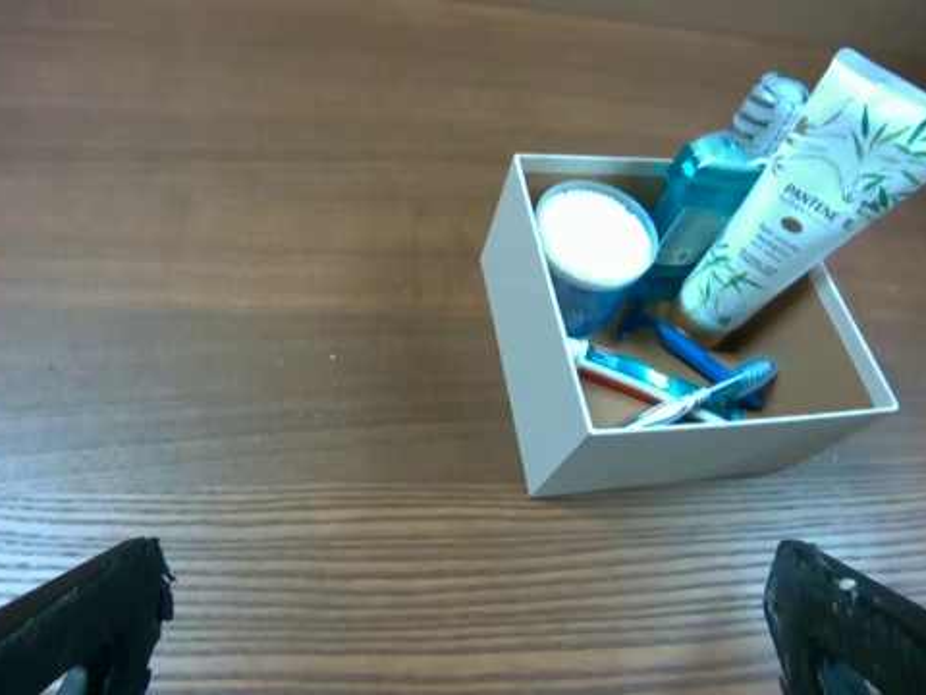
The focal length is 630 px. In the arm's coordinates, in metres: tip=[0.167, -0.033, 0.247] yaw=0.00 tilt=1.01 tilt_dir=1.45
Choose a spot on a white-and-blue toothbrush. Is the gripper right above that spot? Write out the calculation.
White-and-blue toothbrush: at (759, 369)
Going straight down, the gripper lands at: (373, 675)
Offset right in the image ~ 0.238 m
Offset up in the image ~ 0.183 m
Image right, in the arm's axes = (cos(yaw), sin(yaw)) = (cos(0.00), sin(0.00)) = (1.000, 0.000)
Image up, in the arm's axes = (-sin(yaw), cos(yaw)) = (0.000, 1.000)
Move = offset right * image right + offset up * image up = 0.238 * (1.000, 0.000) + 0.183 * (0.000, 1.000) = (0.238, 0.183) m
Goal = tip + move = (0.167, -0.033) + (0.238, 0.183) = (0.405, 0.150) m
Distance to move = sqrt(0.238**2 + 0.183**2) = 0.300 m
Lined up (within 0.02 m)? 0.300 >= 0.02, so no
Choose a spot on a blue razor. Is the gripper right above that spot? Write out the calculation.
Blue razor: at (681, 346)
Going straight down, the gripper lands at: (373, 675)
Offset right in the image ~ 0.198 m
Offset up in the image ~ 0.209 m
Image right, in the arm's axes = (cos(yaw), sin(yaw)) = (cos(0.00), sin(0.00)) = (1.000, 0.000)
Image up, in the arm's axes = (-sin(yaw), cos(yaw)) = (0.000, 1.000)
Move = offset right * image right + offset up * image up = 0.198 * (1.000, 0.000) + 0.209 * (0.000, 1.000) = (0.198, 0.209) m
Goal = tip + move = (0.167, -0.033) + (0.198, 0.209) = (0.365, 0.176) m
Distance to move = sqrt(0.198**2 + 0.209**2) = 0.288 m
Lined up (within 0.02 m)? 0.288 >= 0.02, so no
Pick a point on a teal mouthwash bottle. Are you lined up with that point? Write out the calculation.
Teal mouthwash bottle: at (714, 170)
Going straight down, the gripper lands at: (373, 675)
Offset right in the image ~ 0.172 m
Offset up in the image ~ 0.261 m
Image right, in the arm's axes = (cos(yaw), sin(yaw)) = (cos(0.00), sin(0.00)) = (1.000, 0.000)
Image up, in the arm's axes = (-sin(yaw), cos(yaw)) = (0.000, 1.000)
Move = offset right * image right + offset up * image up = 0.172 * (1.000, 0.000) + 0.261 * (0.000, 1.000) = (0.172, 0.261) m
Goal = tip + move = (0.167, -0.033) + (0.172, 0.261) = (0.339, 0.228) m
Distance to move = sqrt(0.172**2 + 0.261**2) = 0.313 m
Lined up (within 0.02 m)? 0.313 >= 0.02, so no
